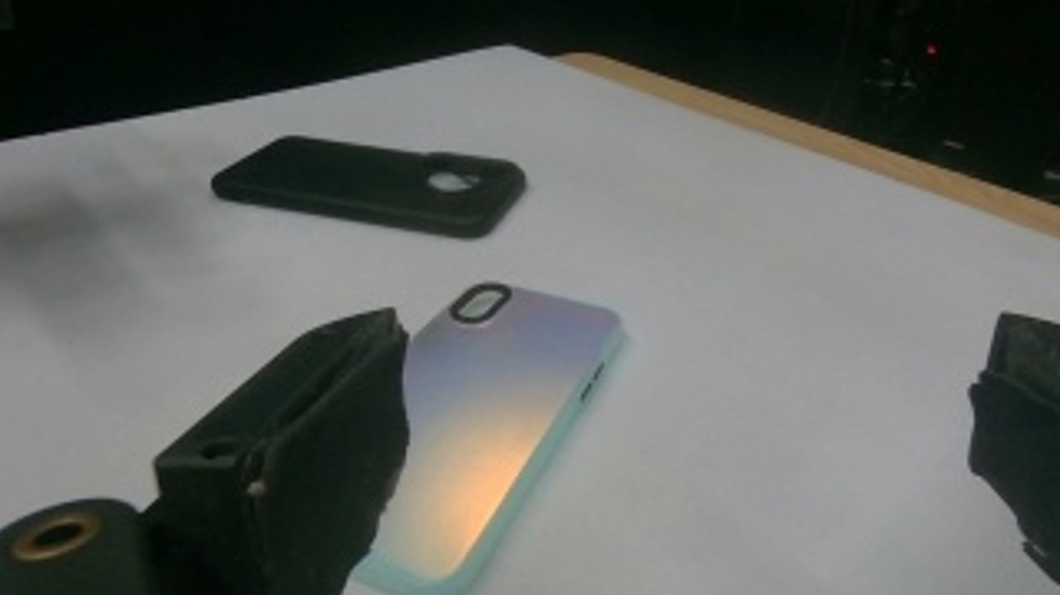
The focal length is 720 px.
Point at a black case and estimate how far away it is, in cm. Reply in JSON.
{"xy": [364, 180], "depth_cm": 40.0}
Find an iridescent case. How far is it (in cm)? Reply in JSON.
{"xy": [496, 428], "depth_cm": 25.0}
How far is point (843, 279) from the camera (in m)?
0.356
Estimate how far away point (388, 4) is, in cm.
117.8
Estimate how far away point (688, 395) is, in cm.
28.0
